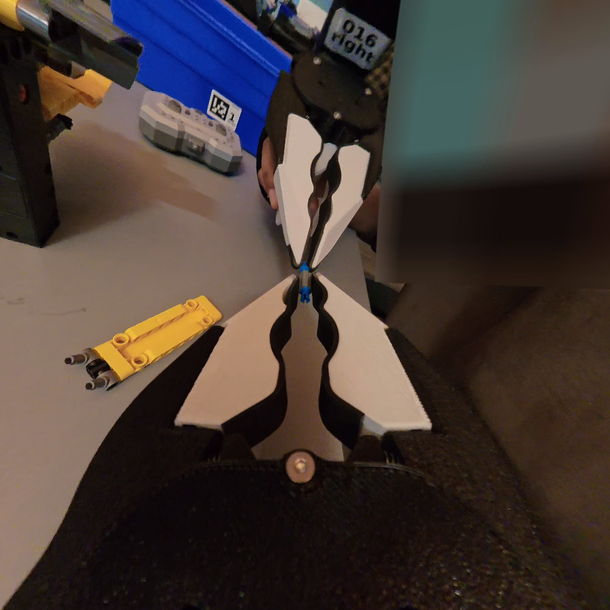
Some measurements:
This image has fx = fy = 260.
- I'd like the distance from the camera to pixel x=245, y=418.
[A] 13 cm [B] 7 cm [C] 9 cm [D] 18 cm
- [B] 7 cm
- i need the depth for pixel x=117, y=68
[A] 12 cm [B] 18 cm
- [A] 12 cm
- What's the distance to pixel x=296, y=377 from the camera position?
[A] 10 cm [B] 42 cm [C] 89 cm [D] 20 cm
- [D] 20 cm
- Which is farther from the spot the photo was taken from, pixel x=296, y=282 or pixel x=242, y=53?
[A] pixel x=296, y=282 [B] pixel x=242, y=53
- [B] pixel x=242, y=53
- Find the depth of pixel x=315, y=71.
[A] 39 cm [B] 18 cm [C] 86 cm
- [B] 18 cm
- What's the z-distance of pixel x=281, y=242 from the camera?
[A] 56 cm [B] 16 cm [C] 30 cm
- [C] 30 cm
